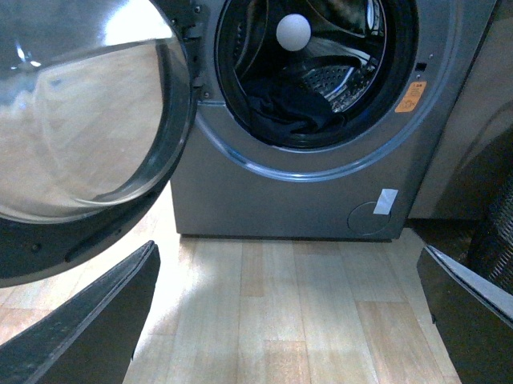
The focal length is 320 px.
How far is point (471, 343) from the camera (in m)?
0.079
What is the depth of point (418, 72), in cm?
62.4
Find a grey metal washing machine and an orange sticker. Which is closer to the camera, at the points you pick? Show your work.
Grey metal washing machine: pixel (346, 182), depth ~ 79.9 cm
Orange sticker: pixel (418, 87), depth ~ 64.3 cm
Comparison: 64.3 < 79.9
Answer: orange sticker
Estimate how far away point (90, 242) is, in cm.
46.0
